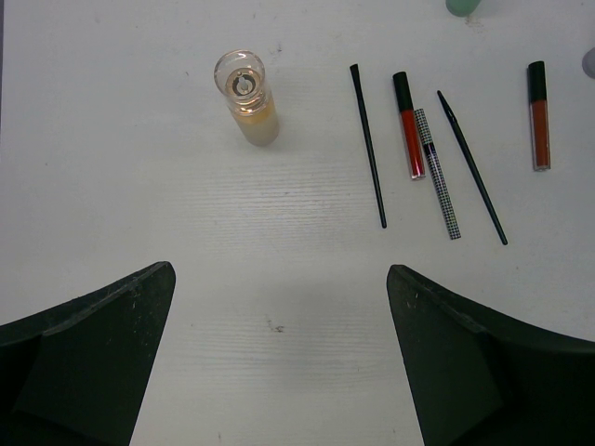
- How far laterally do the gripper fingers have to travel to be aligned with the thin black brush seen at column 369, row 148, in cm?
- Right: 8 centimetres.
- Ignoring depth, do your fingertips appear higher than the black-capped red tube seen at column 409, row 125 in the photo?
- Nope.
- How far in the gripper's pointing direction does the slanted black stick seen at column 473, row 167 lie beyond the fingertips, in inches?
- 7 inches.
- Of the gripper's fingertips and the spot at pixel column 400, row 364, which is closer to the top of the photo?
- The gripper's fingertips.
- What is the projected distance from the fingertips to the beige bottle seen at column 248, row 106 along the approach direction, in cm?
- 15 centimetres.
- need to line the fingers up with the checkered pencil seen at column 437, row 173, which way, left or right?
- Right.
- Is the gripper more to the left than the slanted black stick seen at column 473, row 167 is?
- Yep.
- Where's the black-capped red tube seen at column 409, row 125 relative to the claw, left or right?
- Right.
